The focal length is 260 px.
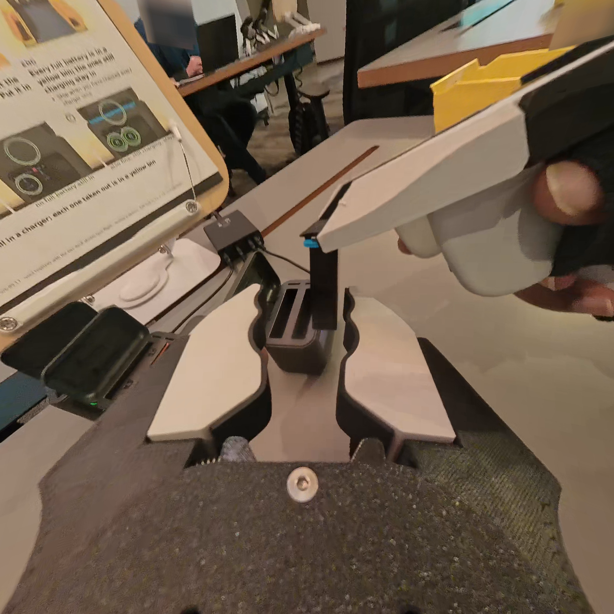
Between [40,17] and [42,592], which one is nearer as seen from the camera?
[42,592]

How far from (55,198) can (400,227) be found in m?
0.308

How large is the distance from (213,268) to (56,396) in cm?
22.5

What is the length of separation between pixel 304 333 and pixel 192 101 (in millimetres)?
1721

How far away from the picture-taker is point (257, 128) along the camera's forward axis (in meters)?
4.010

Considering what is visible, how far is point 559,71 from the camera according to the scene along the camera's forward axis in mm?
66

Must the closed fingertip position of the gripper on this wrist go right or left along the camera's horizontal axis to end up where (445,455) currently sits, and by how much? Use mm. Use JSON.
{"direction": "right", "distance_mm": 32}

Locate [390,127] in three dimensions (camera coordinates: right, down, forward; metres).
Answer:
(0.192, -0.413, 0.591)

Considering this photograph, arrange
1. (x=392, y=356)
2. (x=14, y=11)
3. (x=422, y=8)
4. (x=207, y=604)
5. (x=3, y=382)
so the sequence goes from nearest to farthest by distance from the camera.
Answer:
(x=207, y=604)
(x=392, y=356)
(x=14, y=11)
(x=3, y=382)
(x=422, y=8)

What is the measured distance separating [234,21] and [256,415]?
2.406 m

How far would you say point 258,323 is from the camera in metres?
0.101

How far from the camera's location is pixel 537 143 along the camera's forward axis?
59 mm

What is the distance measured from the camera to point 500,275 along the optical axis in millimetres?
83

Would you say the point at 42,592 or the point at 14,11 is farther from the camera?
the point at 14,11

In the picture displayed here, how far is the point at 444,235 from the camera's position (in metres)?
0.078

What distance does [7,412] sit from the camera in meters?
0.303

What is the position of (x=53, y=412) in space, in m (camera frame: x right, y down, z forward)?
(-0.280, 0.116, 0.284)

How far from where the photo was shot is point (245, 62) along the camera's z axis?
139.7cm

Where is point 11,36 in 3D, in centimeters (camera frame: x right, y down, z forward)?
(-25.2, -23.1, 22.0)

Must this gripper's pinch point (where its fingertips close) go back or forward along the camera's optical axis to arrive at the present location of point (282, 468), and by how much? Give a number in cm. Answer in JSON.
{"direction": "back", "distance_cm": 9.2}

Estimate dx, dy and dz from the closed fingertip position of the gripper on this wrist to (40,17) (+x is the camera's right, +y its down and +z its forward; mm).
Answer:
(-235, -246, 84)

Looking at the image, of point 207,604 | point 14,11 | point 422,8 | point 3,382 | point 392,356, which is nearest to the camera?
point 207,604

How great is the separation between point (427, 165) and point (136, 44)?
0.371 meters

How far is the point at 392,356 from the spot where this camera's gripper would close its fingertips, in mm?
71

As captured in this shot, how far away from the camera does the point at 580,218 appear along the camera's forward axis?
0.064 metres

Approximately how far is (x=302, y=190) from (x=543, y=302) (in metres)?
0.449

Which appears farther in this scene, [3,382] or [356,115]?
[356,115]
